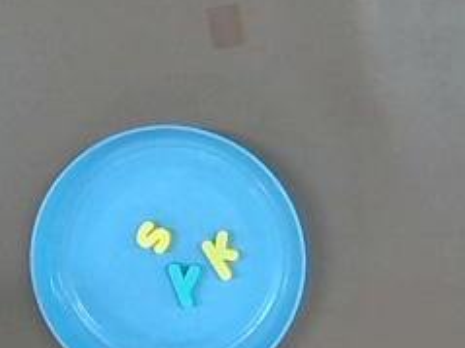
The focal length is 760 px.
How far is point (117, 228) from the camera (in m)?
0.555
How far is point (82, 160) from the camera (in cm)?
53.5
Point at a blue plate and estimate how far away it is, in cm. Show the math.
Position in the image: (80, 308)
Edge pixels: (30, 260), (306, 260)
Size in the image = 306 - 30 = 276 px
True size ≈ 19.8 cm
Depth = focal length × true size / size in the image = 760 × 19.8 / 276 = 54.5 cm
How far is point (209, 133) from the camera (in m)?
0.531
